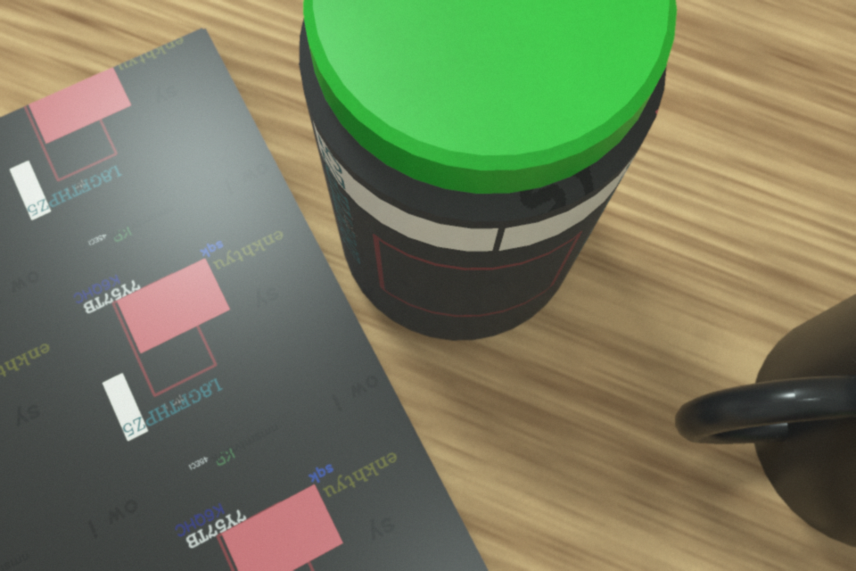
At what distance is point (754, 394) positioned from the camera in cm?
20.6

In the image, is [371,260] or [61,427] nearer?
[371,260]

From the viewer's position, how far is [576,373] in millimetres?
282

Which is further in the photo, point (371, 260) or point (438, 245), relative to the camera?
point (371, 260)

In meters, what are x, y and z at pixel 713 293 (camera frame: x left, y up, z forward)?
(-0.093, -0.003, 0.290)

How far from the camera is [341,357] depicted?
27.1 cm

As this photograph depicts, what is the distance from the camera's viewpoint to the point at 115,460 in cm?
26.2

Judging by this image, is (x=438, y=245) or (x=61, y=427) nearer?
(x=438, y=245)

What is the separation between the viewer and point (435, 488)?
26.1 cm

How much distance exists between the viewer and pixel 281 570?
0.254 m

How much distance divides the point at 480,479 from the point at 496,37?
15.2cm

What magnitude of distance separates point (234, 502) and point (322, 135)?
0.127 metres

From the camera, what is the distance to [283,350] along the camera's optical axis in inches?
10.69

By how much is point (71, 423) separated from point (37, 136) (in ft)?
0.313

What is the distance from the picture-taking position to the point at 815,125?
0.307m

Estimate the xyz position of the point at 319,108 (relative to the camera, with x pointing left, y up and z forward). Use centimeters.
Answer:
(2.2, 3.5, 17.8)

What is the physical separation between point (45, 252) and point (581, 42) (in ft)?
0.627
